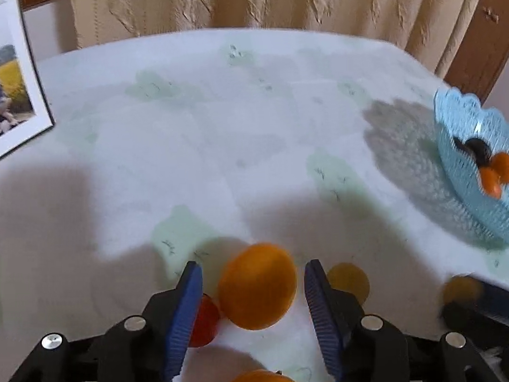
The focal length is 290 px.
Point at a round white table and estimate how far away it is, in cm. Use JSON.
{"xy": [186, 147], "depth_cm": 21.6}
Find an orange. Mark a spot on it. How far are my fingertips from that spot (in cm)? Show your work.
Where the fingertips would meet: at (252, 270), depth ~ 13.1 cm
Orange: at (257, 286), depth ~ 12.4 cm
Ahead = object depth - fingertip depth = 12.4 - 13.1 = -0.7 cm
Right of the fingertips ~ 0.2 cm
Down from the fingertips ~ 0.6 cm
Total distance = sqrt(ahead**2 + right**2 + down**2) = sqrt((-0.7)**2 + 0.2**2 + 0.6**2) = 0.9 cm
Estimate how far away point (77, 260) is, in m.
0.146
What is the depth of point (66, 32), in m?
0.436
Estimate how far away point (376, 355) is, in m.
0.062
